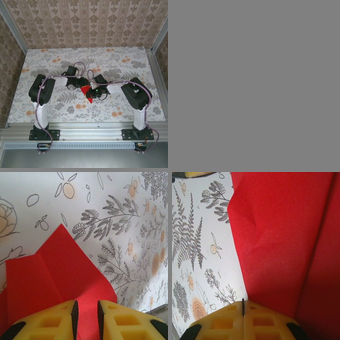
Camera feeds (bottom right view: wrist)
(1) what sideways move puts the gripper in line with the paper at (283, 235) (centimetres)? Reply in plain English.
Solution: Centering the tool tip on the paper at (283, 235) calls for a sideways translation of 1.9 cm to the right.
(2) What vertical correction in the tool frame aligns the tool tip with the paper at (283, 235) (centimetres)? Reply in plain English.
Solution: For the arm to point straight at the paper at (283, 235), its up/down shift in the gripper's own frame is 5.3 cm up.
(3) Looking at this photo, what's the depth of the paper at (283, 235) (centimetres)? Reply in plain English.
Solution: The paper at (283, 235) appears at a camera distance of 6.7 cm.
